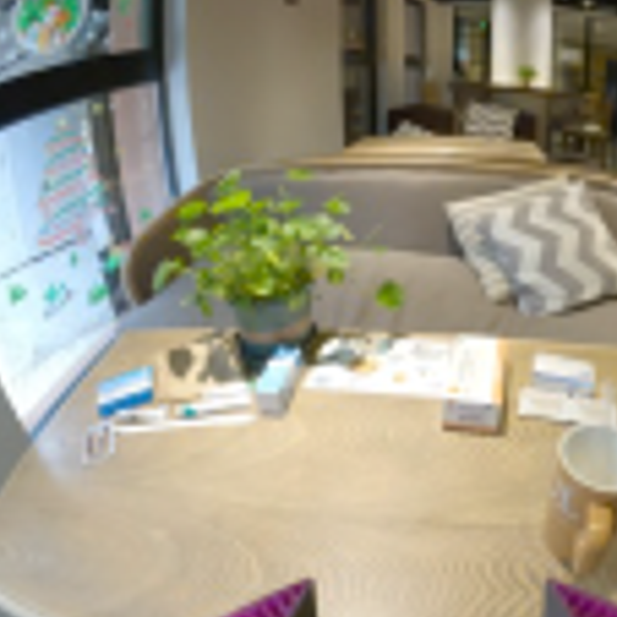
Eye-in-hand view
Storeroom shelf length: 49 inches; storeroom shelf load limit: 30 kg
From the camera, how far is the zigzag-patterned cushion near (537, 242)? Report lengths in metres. 1.26 m
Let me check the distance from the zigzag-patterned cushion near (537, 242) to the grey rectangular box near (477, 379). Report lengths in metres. 0.85 m
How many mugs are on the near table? There is one mug on the near table.
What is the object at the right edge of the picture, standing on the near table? It is a tan mug with a pale interior.
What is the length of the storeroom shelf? 49 inches
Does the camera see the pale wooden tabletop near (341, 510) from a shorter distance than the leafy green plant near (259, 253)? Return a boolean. true
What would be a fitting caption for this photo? A potted plant, a mug and various small items sit on a wooden table beside a window.
